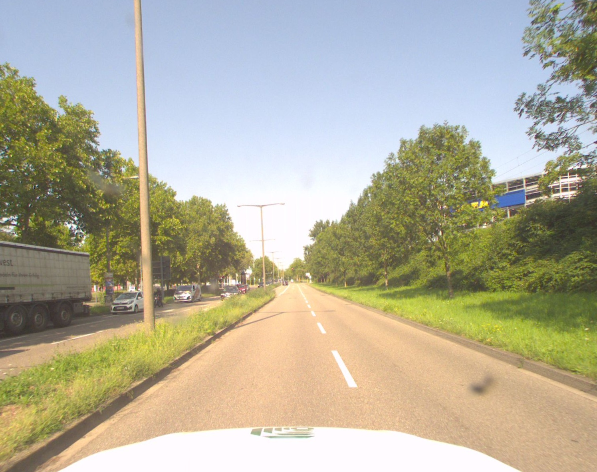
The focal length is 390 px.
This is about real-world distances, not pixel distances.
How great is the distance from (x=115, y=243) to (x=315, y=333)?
97.8 ft

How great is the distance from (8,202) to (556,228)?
27.9 m

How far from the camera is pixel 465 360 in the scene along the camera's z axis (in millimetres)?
7307

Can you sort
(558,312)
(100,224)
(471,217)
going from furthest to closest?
1. (100,224)
2. (471,217)
3. (558,312)

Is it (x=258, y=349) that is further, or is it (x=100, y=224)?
(x=100, y=224)

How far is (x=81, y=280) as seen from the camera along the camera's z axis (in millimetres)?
18165

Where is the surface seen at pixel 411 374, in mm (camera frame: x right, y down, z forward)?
(1808, 2232, 6193)

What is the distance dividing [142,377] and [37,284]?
12.6 meters

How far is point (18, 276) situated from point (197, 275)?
61078mm

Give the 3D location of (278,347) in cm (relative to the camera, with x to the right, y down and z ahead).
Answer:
(-49, 260, 887)

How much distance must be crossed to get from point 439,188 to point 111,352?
16173mm

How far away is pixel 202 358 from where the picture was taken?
768cm

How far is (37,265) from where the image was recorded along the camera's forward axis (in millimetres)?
15193

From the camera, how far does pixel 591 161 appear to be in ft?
26.8

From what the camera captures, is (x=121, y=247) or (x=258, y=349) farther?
(x=121, y=247)

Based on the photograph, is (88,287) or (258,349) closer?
(258,349)

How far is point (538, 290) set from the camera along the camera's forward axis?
17253mm

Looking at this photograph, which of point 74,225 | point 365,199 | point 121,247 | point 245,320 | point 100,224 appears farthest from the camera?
point 121,247

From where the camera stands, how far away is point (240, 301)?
67.6 ft

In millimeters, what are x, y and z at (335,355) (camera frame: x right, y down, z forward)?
(737, 2448, 7862)

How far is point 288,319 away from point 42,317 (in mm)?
10190

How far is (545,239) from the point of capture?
21344mm

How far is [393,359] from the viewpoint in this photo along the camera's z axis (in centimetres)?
740
